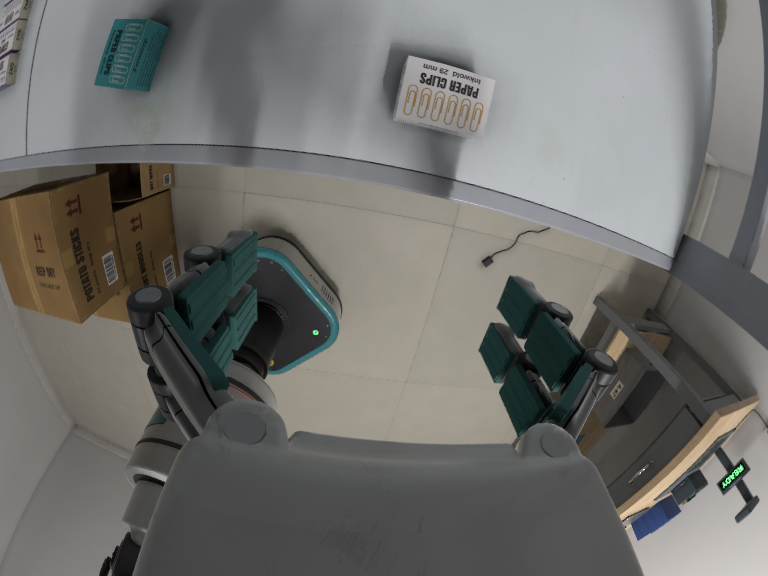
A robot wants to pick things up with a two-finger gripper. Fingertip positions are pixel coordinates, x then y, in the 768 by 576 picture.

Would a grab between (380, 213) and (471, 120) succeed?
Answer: No

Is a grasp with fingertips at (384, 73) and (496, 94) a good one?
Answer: Yes

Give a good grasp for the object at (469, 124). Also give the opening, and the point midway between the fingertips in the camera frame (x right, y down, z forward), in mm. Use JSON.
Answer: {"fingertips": [[428, 145], [448, 58]], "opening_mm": 61, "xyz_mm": [35, -117, 169]}

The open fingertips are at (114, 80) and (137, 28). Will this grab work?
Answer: No

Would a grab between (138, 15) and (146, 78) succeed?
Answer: No

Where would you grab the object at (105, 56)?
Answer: [[137, 108], [142, 8]]

